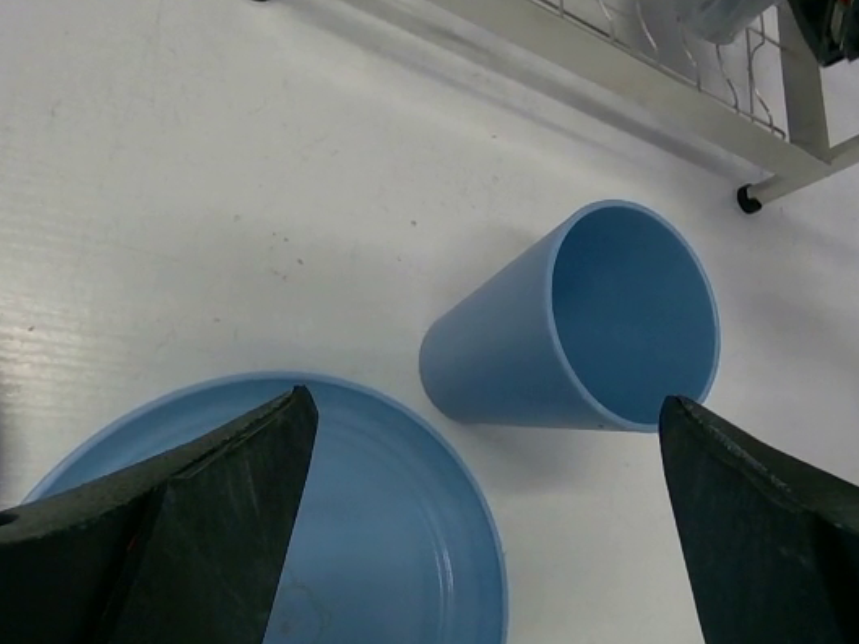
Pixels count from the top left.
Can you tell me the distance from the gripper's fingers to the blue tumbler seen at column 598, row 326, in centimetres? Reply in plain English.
About 16.1 centimetres.
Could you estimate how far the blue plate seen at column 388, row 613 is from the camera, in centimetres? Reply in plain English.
Approximately 28.2 centimetres.
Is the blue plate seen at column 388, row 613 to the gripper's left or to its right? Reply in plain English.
My answer: left.
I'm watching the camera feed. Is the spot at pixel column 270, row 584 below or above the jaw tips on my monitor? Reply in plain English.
In the photo, the spot at pixel column 270, row 584 is below the jaw tips.
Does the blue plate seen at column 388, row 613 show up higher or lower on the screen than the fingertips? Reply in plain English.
The blue plate seen at column 388, row 613 is lower in the picture.
